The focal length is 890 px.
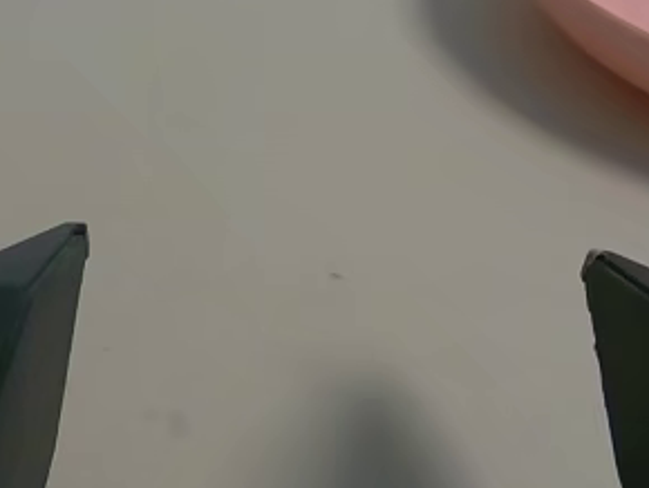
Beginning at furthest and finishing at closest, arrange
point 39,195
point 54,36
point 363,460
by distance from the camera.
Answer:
point 54,36 > point 39,195 > point 363,460

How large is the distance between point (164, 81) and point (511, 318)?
0.117 metres

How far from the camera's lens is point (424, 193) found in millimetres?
201

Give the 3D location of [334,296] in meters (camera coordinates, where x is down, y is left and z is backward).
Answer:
(0.010, -0.002, -0.176)

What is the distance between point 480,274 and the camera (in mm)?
181

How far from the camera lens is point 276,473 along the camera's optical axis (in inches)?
5.73

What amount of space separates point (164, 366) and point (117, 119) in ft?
0.276

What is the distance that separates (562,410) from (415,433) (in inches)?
1.04

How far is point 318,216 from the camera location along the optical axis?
0.195 meters

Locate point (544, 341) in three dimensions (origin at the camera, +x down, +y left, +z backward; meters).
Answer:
(0.018, -0.041, -0.169)

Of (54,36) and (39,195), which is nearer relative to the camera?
(39,195)

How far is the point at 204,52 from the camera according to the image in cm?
24.7

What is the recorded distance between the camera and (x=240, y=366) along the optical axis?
16.3 centimetres

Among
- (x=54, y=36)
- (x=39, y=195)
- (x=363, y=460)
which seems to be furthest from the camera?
(x=54, y=36)

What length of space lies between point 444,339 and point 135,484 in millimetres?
62

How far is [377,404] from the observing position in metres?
0.157

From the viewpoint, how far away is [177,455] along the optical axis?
0.148 m

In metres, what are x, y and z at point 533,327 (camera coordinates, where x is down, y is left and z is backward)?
(0.016, -0.039, -0.171)

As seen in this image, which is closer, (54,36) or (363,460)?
(363,460)

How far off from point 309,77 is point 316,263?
0.238 feet

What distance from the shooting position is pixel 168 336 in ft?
0.551
